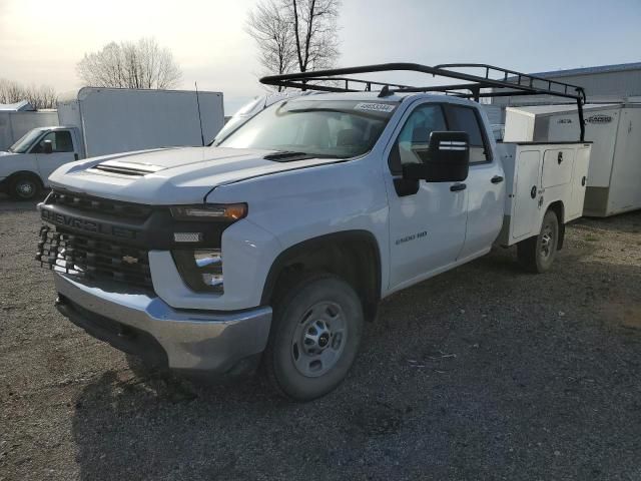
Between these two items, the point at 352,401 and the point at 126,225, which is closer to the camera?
the point at 126,225

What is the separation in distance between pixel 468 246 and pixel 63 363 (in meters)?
3.39

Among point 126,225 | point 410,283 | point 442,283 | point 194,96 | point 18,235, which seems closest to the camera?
point 126,225

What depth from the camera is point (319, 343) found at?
3.16 m

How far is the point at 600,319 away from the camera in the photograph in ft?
15.5

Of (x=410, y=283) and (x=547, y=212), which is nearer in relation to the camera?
(x=410, y=283)

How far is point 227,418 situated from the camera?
120 inches

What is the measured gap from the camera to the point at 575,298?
5.32 metres

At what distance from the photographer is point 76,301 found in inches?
118

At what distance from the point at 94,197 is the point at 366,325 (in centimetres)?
257

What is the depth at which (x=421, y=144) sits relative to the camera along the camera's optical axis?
3912mm

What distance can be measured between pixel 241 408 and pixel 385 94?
8.37 feet

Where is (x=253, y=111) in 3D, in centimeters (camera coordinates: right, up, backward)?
(-62, 119, -466)

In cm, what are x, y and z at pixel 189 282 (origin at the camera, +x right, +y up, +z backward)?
(-67, -21, -259)

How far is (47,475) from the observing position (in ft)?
8.32

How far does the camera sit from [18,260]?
6730mm

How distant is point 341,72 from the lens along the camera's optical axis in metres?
3.99

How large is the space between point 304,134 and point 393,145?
2.37 ft

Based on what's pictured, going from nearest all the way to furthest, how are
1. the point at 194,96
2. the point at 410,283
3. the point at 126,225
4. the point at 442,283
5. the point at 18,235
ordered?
1. the point at 126,225
2. the point at 410,283
3. the point at 442,283
4. the point at 18,235
5. the point at 194,96

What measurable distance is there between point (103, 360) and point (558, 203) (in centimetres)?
536

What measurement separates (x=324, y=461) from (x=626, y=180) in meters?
9.90

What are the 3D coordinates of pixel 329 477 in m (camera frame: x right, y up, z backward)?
(0.04, -1.20, -2.55)

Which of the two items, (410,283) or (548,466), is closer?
(548,466)
